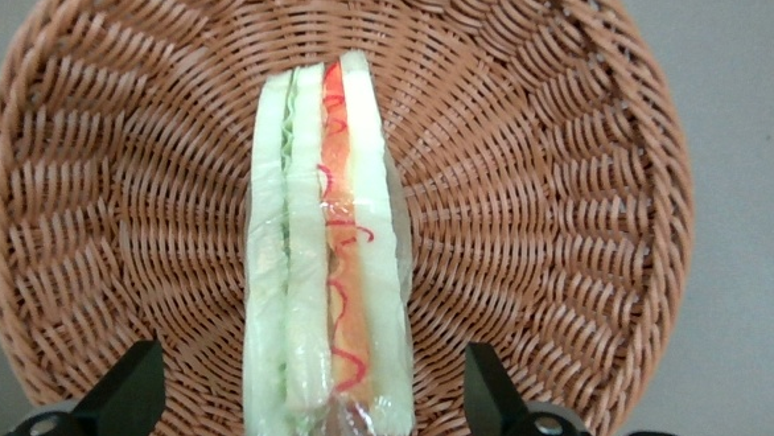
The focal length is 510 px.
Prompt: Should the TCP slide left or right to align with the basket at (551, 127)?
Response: right

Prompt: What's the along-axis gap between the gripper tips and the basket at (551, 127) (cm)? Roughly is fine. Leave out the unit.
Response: 8

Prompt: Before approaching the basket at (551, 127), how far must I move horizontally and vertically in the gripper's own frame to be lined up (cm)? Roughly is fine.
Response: 10 right; 7 up

